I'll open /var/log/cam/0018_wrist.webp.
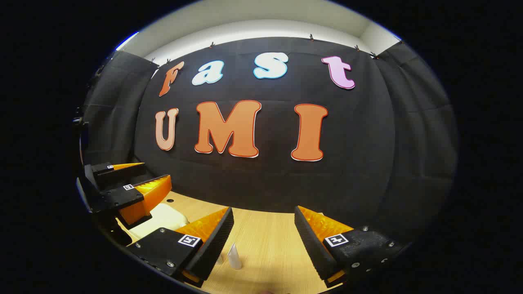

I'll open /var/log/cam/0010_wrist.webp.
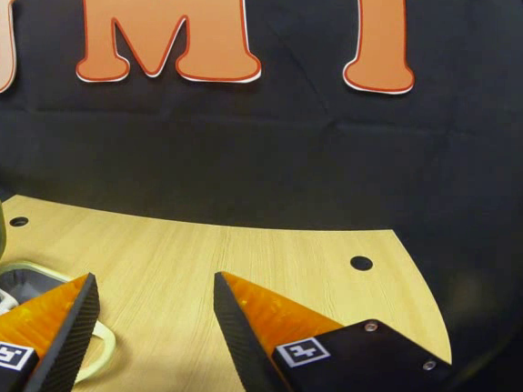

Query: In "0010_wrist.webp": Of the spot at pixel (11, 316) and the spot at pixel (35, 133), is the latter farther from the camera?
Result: yes
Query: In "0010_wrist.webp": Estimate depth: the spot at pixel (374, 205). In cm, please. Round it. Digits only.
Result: 69
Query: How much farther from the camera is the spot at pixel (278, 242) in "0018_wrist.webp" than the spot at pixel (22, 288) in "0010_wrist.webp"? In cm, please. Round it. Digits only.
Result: 6
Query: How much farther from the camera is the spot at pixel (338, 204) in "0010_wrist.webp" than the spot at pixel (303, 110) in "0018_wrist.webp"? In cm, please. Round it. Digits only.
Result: 9
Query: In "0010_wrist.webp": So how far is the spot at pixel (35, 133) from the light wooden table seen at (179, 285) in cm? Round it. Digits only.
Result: 53
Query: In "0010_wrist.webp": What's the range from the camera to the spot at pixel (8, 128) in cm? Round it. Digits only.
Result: 51
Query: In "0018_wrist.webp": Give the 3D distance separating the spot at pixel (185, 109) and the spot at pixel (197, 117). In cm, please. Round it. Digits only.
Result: 12
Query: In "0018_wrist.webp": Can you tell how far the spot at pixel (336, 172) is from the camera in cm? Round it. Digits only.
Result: 61
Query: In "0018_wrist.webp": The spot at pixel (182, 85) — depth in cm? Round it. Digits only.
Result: 67
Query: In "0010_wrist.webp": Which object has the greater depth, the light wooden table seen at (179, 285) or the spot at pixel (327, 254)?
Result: spot at pixel (327, 254)
